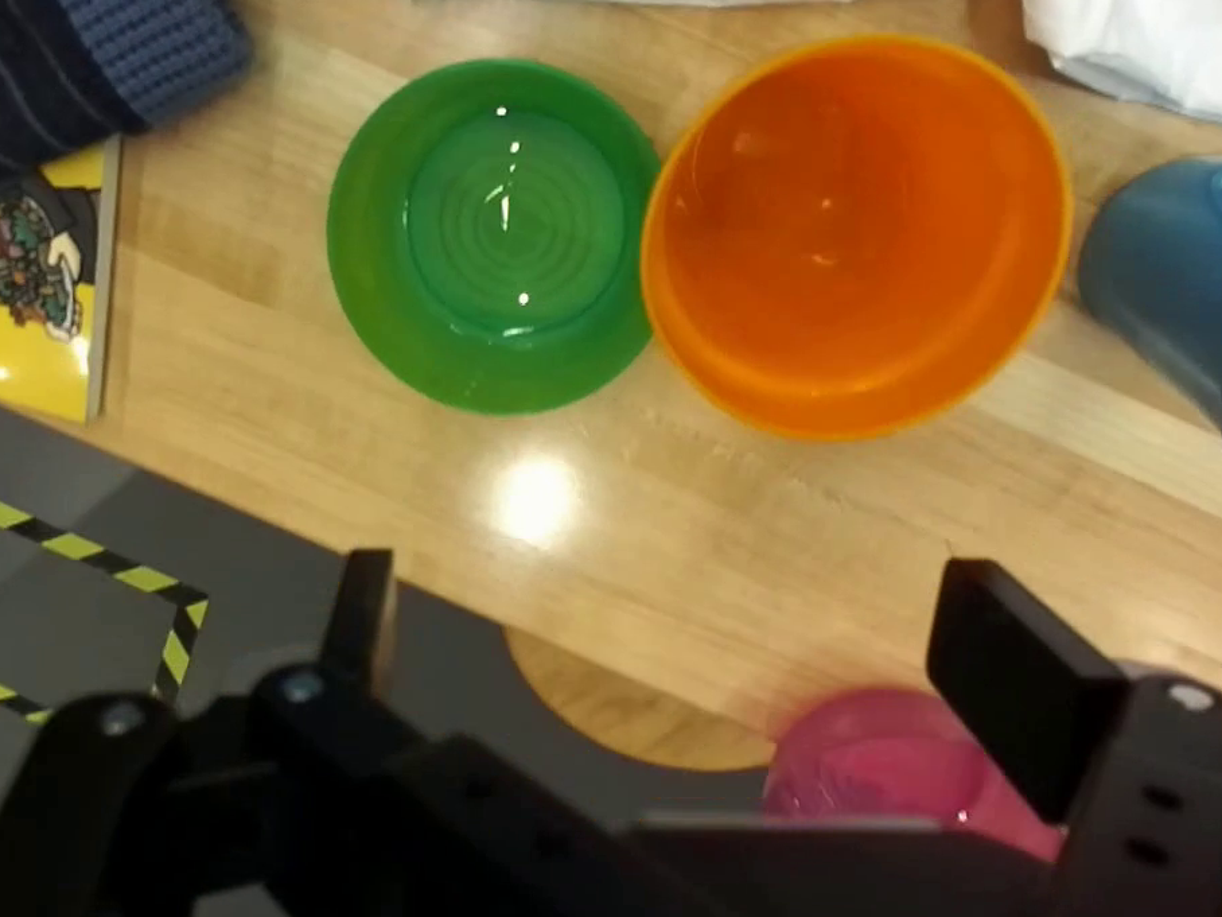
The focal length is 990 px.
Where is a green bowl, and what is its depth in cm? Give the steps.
Location: (497, 170)
Edges: (482, 412), (499, 61)
Size in the image = sqrt((499 - 482)^2 + (412 - 61)^2) = 351 px
Physical size: about 11.8 cm
Depth = focal length * physical size / size in the image = 990 * 11.8 / 351 = 33.3 cm
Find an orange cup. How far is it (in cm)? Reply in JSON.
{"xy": [856, 224], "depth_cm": 33.4}
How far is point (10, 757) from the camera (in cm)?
202.0
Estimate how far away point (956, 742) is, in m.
0.436
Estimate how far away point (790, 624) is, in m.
0.429
